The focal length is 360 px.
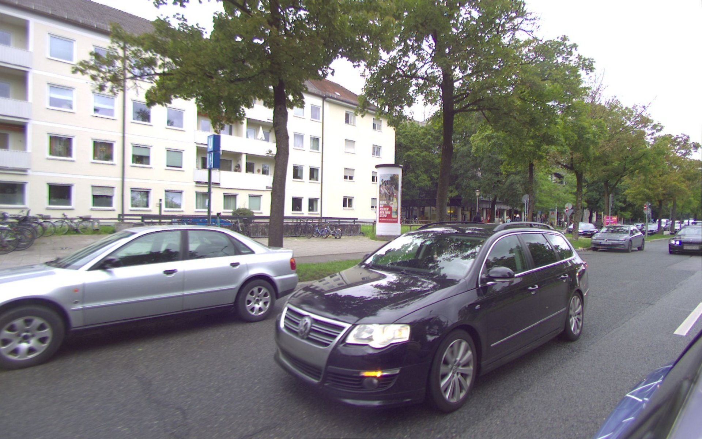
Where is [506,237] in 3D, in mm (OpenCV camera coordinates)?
(1729, 229, 3926)

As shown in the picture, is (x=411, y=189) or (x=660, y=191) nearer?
(x=660, y=191)

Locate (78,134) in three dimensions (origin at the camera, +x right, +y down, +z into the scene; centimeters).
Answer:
(-1702, -497, 2304)

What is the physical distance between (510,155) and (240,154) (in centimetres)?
2134

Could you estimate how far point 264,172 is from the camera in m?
35.4

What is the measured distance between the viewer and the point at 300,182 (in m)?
34.4

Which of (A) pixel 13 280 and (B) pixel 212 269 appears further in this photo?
(B) pixel 212 269

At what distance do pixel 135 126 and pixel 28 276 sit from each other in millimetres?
24962

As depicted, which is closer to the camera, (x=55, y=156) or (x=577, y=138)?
(x=577, y=138)

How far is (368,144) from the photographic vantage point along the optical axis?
132 ft

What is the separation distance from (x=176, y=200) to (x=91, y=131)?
22.4 ft

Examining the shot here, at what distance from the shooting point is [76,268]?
4039mm

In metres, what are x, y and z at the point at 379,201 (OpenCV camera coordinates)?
(1.82, -0.73, 19.84)

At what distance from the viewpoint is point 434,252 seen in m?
5.17

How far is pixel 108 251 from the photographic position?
170 inches

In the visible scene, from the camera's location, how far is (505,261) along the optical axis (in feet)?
13.9

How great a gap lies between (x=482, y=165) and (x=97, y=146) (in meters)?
37.8

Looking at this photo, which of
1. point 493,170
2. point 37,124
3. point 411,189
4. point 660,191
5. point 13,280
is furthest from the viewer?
point 411,189

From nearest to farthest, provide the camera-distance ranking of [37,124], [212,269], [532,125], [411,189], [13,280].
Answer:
[13,280]
[212,269]
[532,125]
[37,124]
[411,189]

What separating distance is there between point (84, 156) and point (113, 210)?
12.1 feet

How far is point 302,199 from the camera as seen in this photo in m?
34.7

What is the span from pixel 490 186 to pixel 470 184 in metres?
3.34

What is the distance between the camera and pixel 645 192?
34.3 meters
